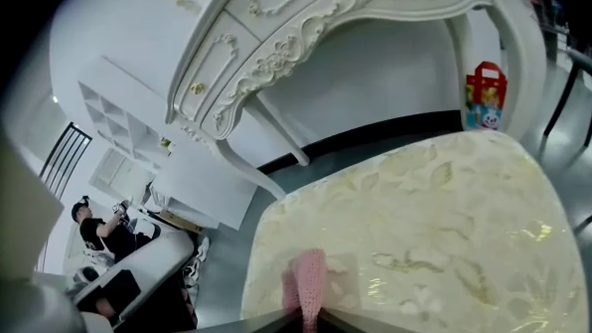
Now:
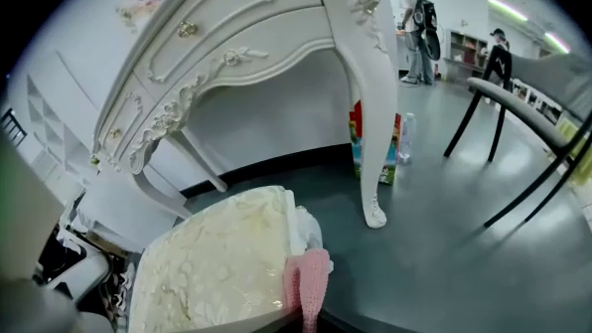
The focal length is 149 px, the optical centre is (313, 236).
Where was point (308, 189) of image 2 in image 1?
hidden
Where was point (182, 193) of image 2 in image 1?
[259, 169]
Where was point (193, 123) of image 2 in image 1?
[273, 91]
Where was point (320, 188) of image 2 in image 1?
hidden
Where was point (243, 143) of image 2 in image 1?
[331, 111]
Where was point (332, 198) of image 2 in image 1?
hidden
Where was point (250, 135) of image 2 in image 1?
[340, 101]
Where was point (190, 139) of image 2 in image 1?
[270, 109]
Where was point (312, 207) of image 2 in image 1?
hidden
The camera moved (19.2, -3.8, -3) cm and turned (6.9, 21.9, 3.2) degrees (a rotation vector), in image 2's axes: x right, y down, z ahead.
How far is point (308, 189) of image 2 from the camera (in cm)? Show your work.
Same point in image 1: hidden, so can't triangulate
Depth by eye: about 73.8 cm
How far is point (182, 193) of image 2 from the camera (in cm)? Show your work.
Same point in image 1: (259, 169)
Lens distortion: too large to triangulate
Depth by eye: about 108.6 cm
